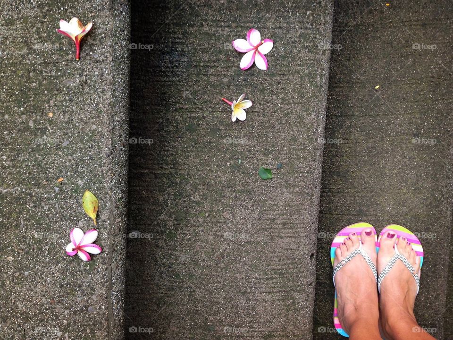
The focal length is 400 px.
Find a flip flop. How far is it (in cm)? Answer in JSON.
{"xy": [348, 259], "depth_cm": 91.0}
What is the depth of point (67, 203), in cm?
70.6
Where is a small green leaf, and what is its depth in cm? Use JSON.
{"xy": [90, 204], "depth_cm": 70.1}
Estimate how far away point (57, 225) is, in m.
0.711
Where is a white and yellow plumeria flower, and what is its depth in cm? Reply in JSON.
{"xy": [74, 31], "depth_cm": 67.1}
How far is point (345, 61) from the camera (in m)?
0.871
